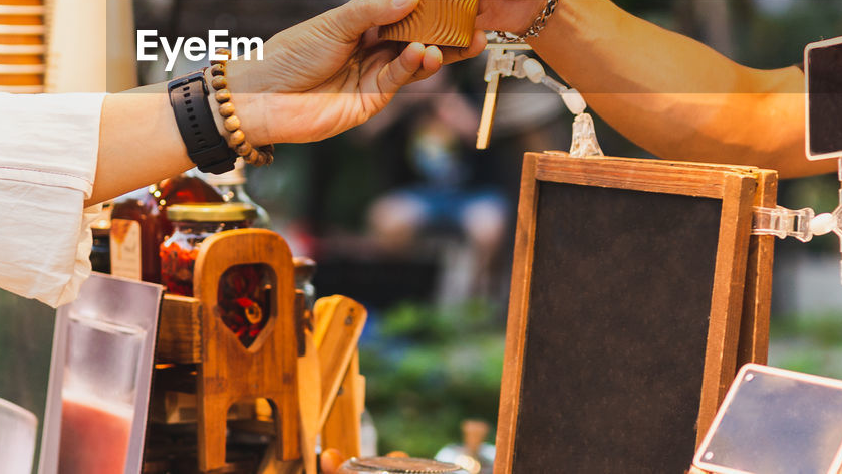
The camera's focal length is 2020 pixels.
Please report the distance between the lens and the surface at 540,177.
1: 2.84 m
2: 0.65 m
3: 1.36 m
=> 3: 1.36 m
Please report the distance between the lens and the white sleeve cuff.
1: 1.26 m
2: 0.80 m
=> 1: 1.26 m
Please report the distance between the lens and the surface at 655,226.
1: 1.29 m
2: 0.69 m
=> 1: 1.29 m
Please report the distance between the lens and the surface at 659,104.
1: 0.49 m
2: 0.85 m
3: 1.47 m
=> 3: 1.47 m
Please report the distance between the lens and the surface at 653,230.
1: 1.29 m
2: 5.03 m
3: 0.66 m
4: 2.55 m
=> 1: 1.29 m
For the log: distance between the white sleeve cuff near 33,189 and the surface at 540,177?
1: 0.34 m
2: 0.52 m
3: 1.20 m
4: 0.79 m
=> 1: 0.34 m
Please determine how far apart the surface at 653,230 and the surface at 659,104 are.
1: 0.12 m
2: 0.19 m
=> 2: 0.19 m
